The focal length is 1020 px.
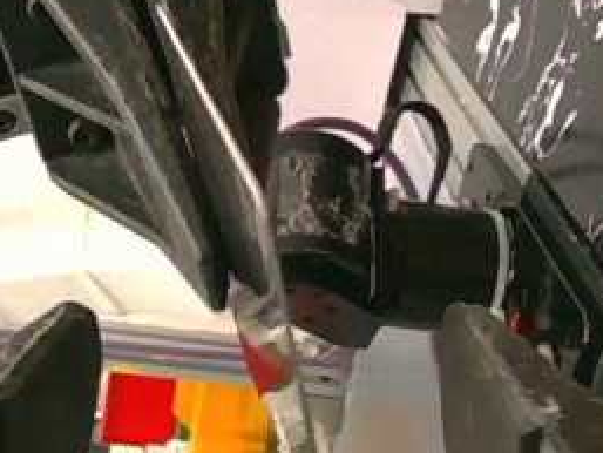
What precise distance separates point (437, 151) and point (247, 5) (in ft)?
1.451

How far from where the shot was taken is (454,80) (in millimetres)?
646

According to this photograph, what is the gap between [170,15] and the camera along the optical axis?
0.594 ft

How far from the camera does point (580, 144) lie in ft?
1.446

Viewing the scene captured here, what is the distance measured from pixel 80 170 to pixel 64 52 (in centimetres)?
2.6

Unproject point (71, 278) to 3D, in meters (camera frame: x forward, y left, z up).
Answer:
(0.460, 0.103, -0.023)

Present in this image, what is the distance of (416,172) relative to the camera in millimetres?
712

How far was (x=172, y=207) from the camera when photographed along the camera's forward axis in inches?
6.85

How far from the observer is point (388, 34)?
2.473 ft

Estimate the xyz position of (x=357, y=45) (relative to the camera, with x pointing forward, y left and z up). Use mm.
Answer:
(756, -42, 135)

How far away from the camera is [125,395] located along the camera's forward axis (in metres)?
1.106

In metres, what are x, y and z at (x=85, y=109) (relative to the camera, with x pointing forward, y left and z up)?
(0.204, 0.043, 0.024)

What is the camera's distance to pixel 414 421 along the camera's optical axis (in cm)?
62.3

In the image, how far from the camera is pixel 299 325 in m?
0.454
